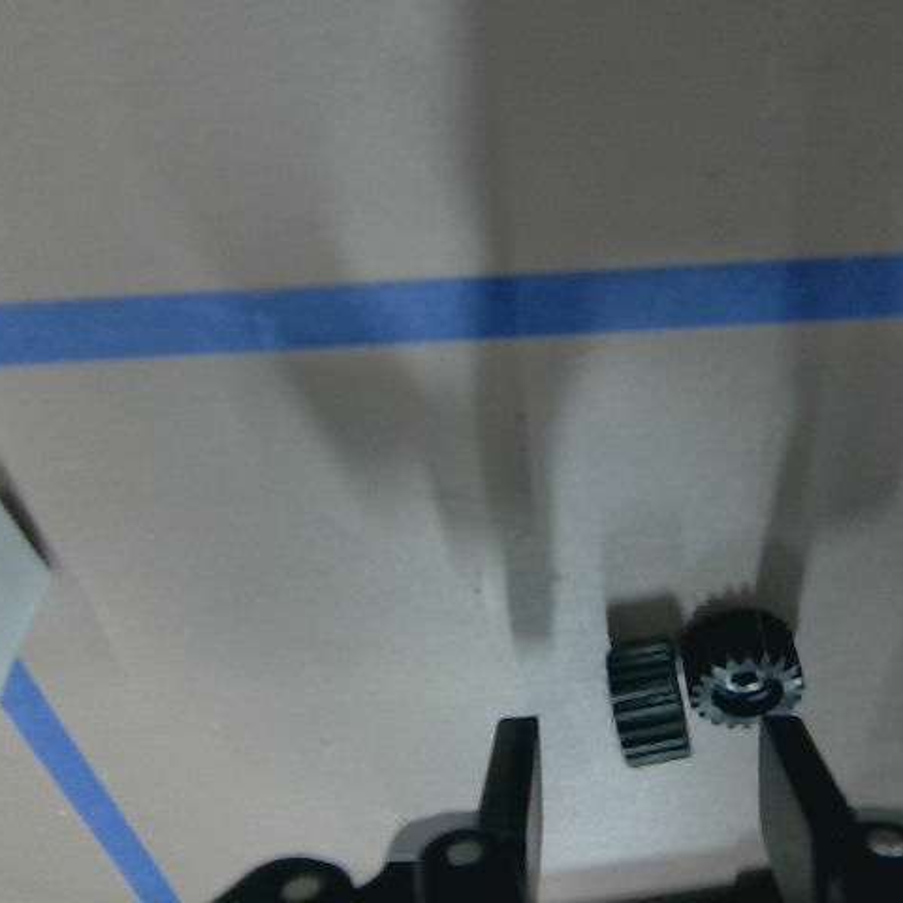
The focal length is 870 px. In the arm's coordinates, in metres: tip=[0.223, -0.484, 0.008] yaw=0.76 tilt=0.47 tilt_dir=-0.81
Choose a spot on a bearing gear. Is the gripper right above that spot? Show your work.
Bearing gear: at (712, 683)
Spot straight below the gripper: (646, 740)
Offset right in the image ≈ 0.012 m
Offset up in the image ≈ 0.014 m
Image right, in the arm's axes = (cos(yaw), sin(yaw)) = (cos(0.76), sin(0.76)) = (0.725, 0.689)
Image up, in the arm's axes = (-sin(yaw), cos(yaw)) = (-0.689, 0.725)
Move = offset right × image right + offset up × image up = 0.012 × (0.725, 0.689) + 0.014 × (-0.689, 0.725) = (-0.001, 0.018) m
New position = tip + move = (0.223, -0.484) + (-0.001, 0.018) = (0.222, -0.466) m
Distance to move = √((-0.001)² + 0.018²) = 0.018 m
Lined up (within 0.02 m)? 0.018 < 0.02, so yes
